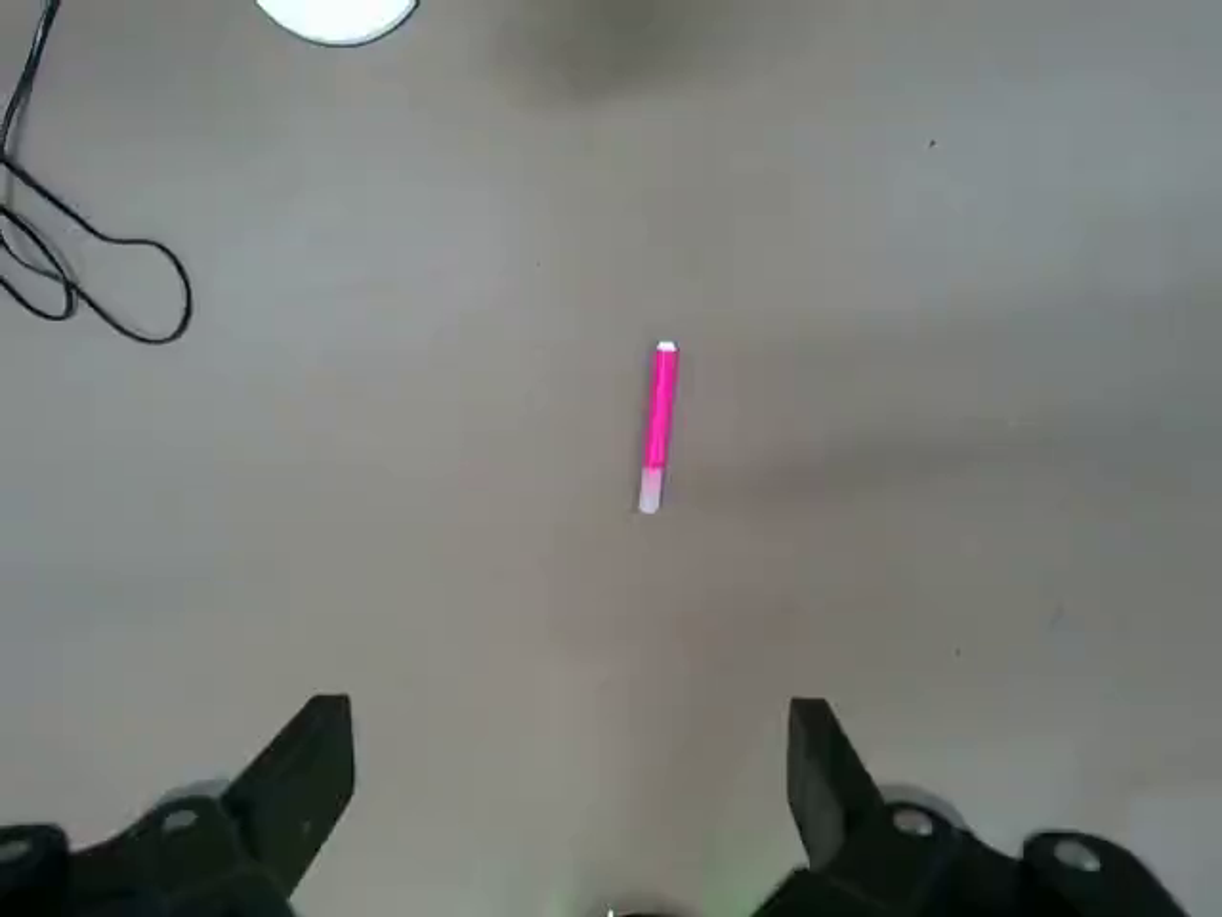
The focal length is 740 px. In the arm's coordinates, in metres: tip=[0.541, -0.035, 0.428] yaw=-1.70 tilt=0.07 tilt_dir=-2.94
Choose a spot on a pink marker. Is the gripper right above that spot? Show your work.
Pink marker: pixel (669, 352)
Where the gripper would land: (599, 427)
Error right in the picture ≈ 0.052 m
Error up in the picture ≈ 0.057 m
Picture right, in the arm's axes = (cos(yaw), sin(yaw)) = (cos(-1.70), sin(-1.70)) = (-0.129, -0.992)
Picture up, in the arm's axes = (-sin(yaw), cos(yaw)) = (0.992, -0.129)
Move = error right · picture right + error up · picture up = 0.052 · (-0.129, -0.992) + 0.057 · (0.992, -0.129) = (0.050, -0.059) m
Target = tip + move = (0.541, -0.035) + (0.050, -0.059) = (0.591, -0.094) m
Length of the move = √(0.050² + (-0.059)²) = 0.077 m
Lined up (within 0.02 m)? 0.077 ≥ 0.02, so no
